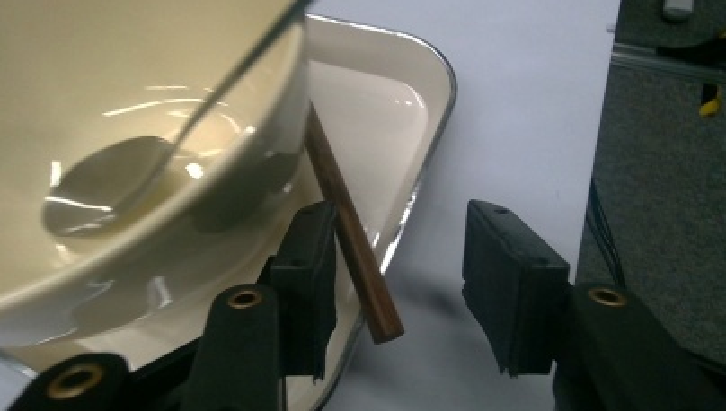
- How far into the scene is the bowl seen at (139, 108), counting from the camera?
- 14.6 centimeters.
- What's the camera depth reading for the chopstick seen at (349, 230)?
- 9.4 centimeters.
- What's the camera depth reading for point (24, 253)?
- 11.9 centimeters.
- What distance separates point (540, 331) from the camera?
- 7.0 centimeters.
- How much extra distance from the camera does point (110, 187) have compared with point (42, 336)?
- 5.2 centimeters.
